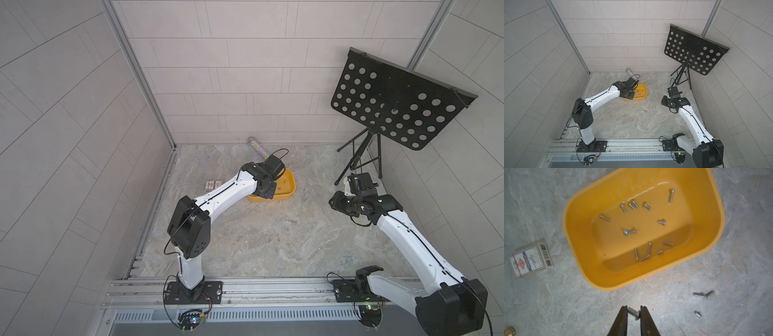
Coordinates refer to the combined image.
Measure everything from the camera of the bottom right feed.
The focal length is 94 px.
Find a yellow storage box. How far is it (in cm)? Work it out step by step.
Position in the image: (573, 249)
Edges: (571, 248), (717, 188)
Span in the image = sqrt((717 - 571)^2 + (248 - 188)^2) = 158 px
Physical span ≈ 24.0 cm
Depth = focal length * physical span / span in the image = 94 * 24.0 / 158 = 14.3 cm
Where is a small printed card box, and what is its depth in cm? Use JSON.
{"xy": [530, 261], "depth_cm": 21.8}
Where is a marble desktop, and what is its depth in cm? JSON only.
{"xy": [663, 298], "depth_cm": 21.7}
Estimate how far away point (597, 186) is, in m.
0.15
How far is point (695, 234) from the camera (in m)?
0.19
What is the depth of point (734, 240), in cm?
19.6
